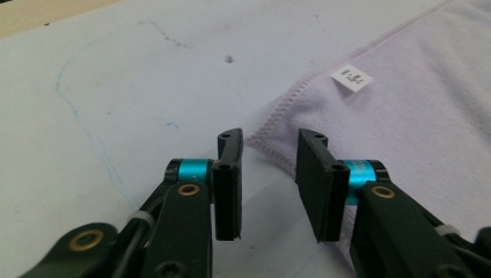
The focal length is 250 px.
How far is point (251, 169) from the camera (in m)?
0.12
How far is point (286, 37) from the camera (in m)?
0.18
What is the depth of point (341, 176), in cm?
7.1
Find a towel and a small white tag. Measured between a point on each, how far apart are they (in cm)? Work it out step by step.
Towel: at (413, 123), depth ~ 14.6 cm
Small white tag: at (349, 75), depth ~ 16.1 cm
Gap across the image ~ 4.5 cm
Depth gap = 16.1 - 14.6 = 1.5 cm
Straight-line distance = sqrt(gap across the image**2 + depth gap**2) = sqrt(4.5**2 + 1.5**2) = 4.7 cm
